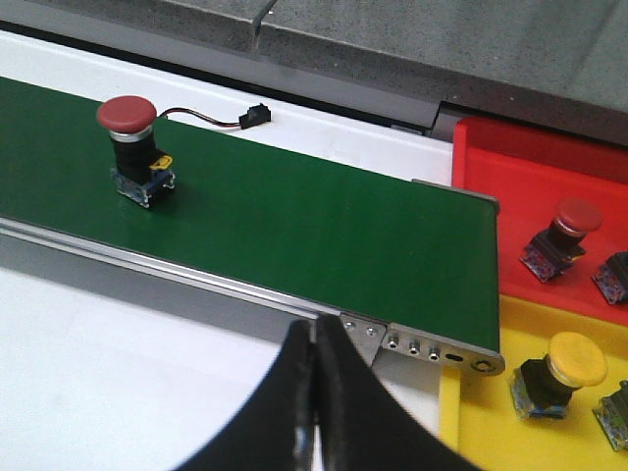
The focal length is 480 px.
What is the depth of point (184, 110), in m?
0.562
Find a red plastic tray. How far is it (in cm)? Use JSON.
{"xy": [528, 167], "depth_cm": 57.0}
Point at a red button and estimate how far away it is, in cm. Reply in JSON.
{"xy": [128, 115], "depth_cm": 31.9}
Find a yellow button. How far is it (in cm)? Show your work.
Pixel: (576, 360)
Edge pixels: (549, 359), (604, 359)
Size in the image = 604 - 549 = 55 px
Physical size ≈ 3.6 cm
Depth = focal length · physical size / size in the image = 480 · 3.6 / 55 = 31.4 cm
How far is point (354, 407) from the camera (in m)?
0.075
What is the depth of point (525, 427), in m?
0.361
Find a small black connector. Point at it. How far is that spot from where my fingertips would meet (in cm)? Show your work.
Where the fingertips would meet: at (323, 356), depth ≈ 11.7 cm
Small black connector: at (258, 115), depth ≈ 56.2 cm
Ahead = object depth - fingertip depth = 56.2 - 11.7 = 44.5 cm
Right of the fingertips ≈ -6.4 cm
Down from the fingertips ≈ -15.8 cm
Distance = √(ahead² + right² + down²) = √(44.5² + (-6.4)² + (-15.8)²) = 47.7 cm
